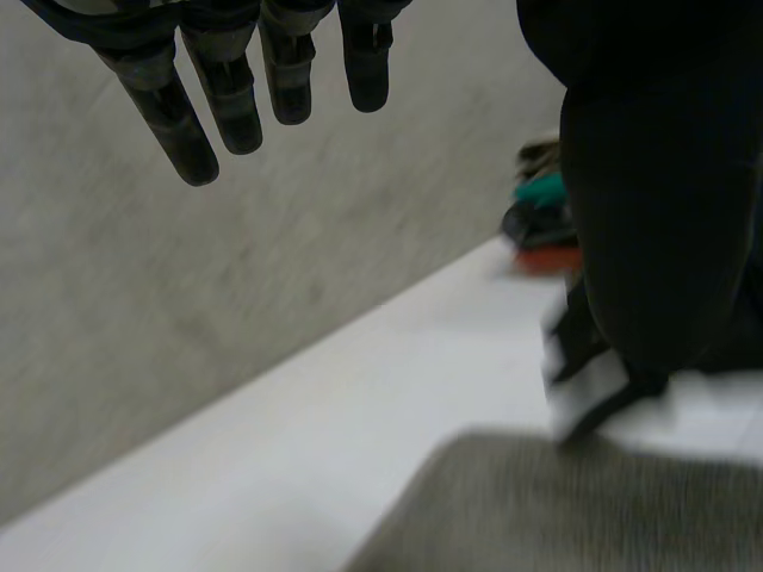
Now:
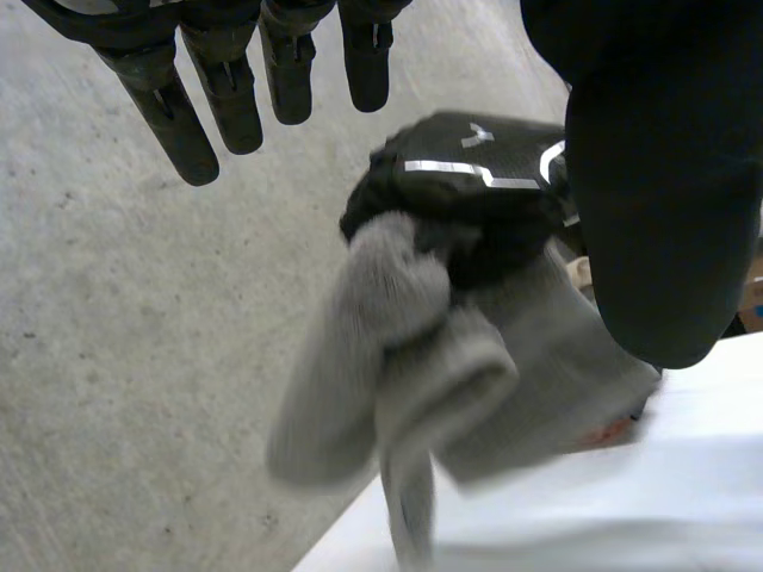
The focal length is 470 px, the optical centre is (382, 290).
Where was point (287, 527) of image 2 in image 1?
[329, 301]
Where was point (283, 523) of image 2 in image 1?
[325, 297]
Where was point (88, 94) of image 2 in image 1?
out of view
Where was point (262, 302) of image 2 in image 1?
[333, 90]
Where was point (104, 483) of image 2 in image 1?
[175, 219]
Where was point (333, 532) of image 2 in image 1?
[368, 316]
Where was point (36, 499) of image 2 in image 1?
[121, 216]
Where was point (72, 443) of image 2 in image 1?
[150, 178]
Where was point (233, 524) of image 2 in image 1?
[281, 285]
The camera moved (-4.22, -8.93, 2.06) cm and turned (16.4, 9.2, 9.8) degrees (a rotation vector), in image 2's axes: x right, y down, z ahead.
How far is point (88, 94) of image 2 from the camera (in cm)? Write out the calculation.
In image 1: out of view, so can't triangulate
Estimated depth ≈ 64.1 cm
